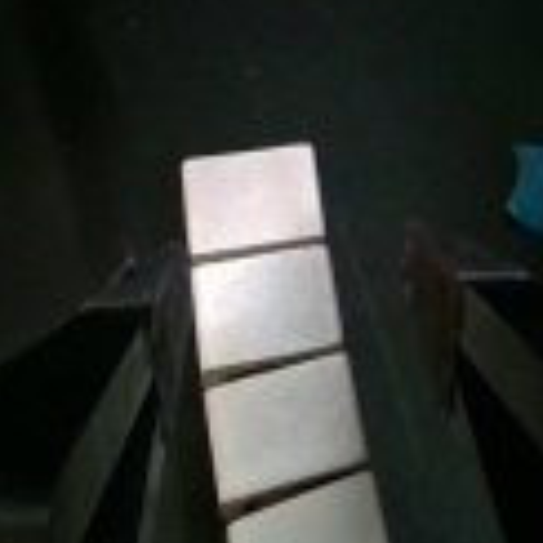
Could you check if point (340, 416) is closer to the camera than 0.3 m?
yes

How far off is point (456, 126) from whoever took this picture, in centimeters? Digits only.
23.3

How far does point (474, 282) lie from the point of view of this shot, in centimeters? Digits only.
11.8

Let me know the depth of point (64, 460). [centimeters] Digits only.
8.1

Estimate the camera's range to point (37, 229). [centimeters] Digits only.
21.4

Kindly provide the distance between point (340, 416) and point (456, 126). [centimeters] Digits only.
9.9

